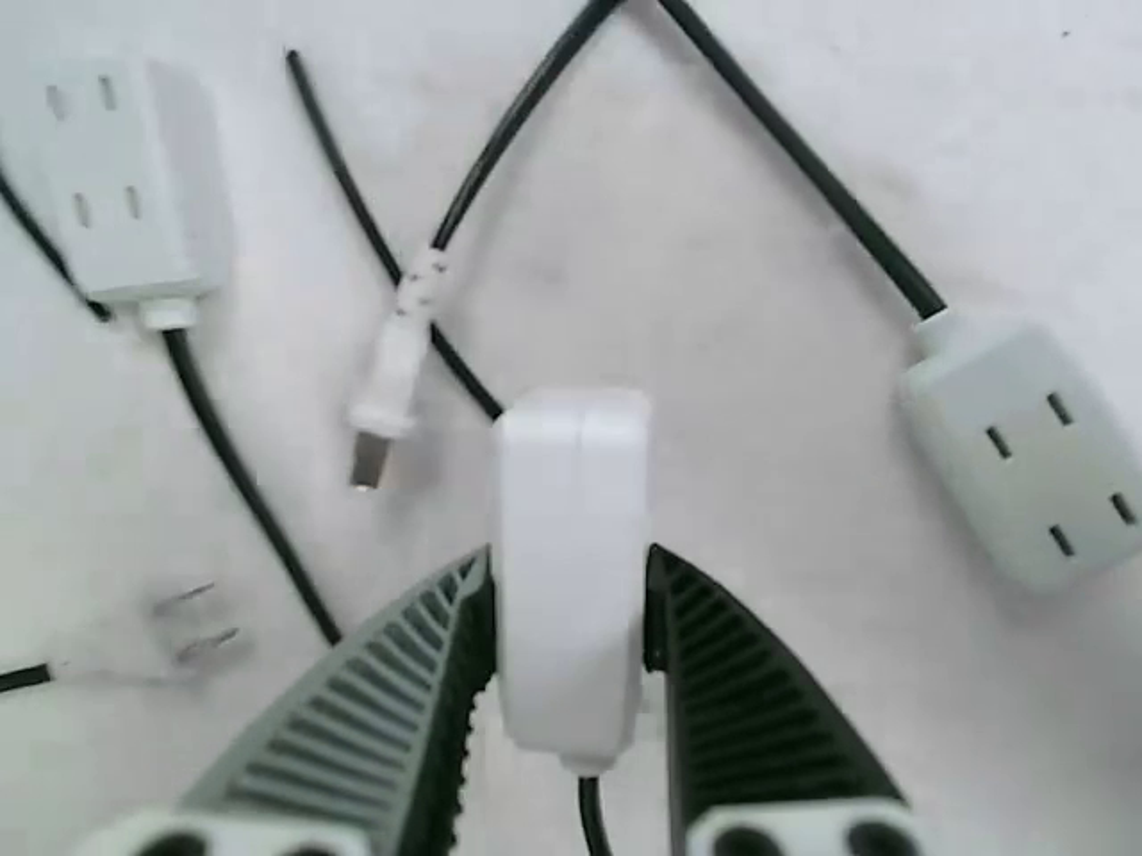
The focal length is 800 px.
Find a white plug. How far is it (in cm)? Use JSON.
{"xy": [120, 134], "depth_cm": 16.6}
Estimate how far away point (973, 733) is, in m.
0.18
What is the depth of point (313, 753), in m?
0.09
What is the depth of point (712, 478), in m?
0.18
